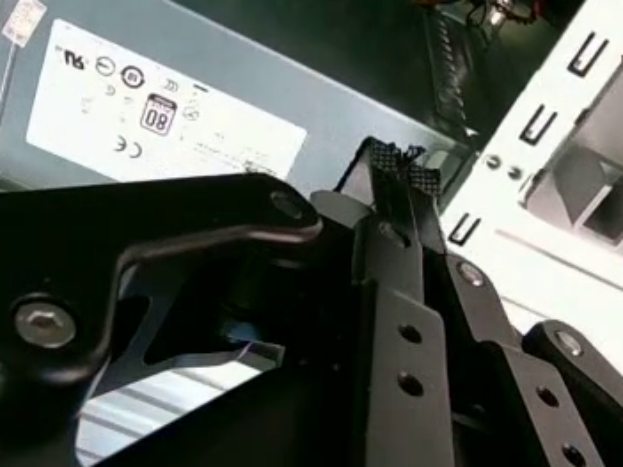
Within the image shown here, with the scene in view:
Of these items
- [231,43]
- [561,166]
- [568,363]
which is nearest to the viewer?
[568,363]

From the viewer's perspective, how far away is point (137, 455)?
0.228 ft

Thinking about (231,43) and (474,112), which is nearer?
(231,43)

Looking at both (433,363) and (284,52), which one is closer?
(433,363)

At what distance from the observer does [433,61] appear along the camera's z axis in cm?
25.9

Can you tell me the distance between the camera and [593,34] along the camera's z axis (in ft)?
0.56

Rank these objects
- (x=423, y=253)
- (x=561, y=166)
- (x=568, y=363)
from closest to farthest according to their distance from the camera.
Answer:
(x=568, y=363) → (x=423, y=253) → (x=561, y=166)

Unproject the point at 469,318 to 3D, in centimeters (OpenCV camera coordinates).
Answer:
(2.5, 1.3, 11.0)

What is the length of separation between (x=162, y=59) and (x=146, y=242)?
124 mm

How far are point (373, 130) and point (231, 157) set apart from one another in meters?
0.04

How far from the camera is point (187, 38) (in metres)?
0.20

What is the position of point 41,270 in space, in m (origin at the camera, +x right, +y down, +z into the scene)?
(-0.030, 0.004, 0.079)

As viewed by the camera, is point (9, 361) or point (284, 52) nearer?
point (9, 361)

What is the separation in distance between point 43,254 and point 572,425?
6.8 cm

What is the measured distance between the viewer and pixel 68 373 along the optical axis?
69 mm

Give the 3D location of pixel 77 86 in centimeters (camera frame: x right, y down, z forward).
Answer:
(-6.8, -4.3, 20.9)

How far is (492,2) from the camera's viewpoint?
0.607 ft

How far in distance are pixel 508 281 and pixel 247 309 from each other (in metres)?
0.34

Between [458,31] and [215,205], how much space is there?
0.24 m

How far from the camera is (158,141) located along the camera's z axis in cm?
21.6

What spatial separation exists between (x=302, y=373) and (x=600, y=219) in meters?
0.31

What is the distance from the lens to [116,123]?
21.4 cm

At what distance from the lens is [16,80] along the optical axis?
0.688ft
